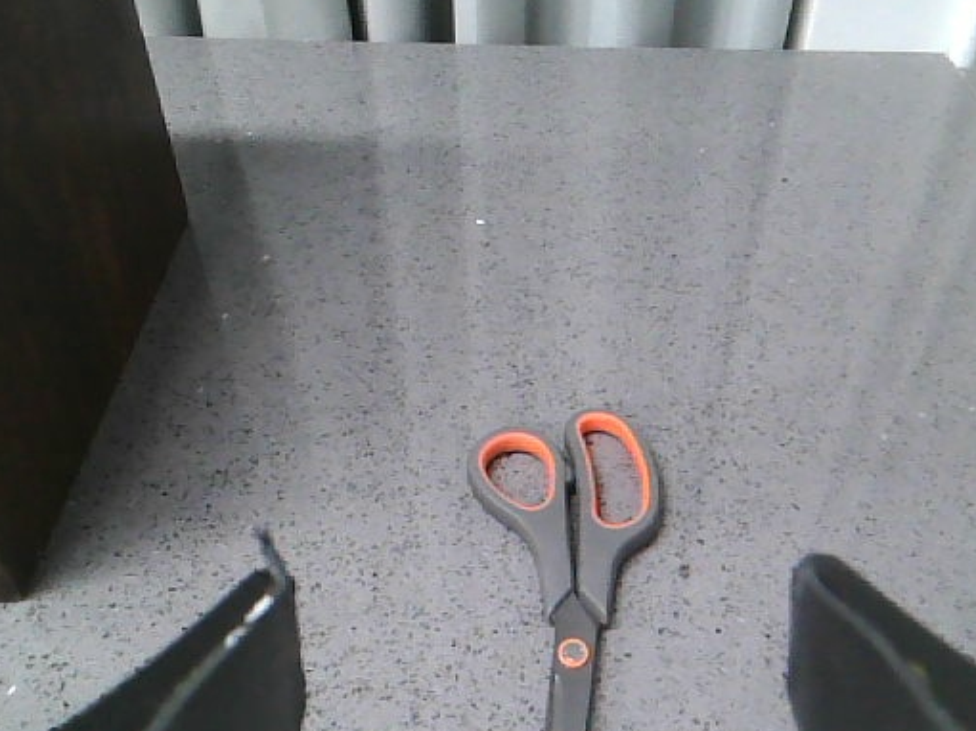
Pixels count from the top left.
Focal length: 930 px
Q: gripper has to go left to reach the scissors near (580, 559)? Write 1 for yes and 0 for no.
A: 0
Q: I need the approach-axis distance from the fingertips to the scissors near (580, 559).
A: ~20.0 cm
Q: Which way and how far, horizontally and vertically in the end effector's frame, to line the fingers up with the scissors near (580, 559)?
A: 1.5 cm right, 11.5 cm down
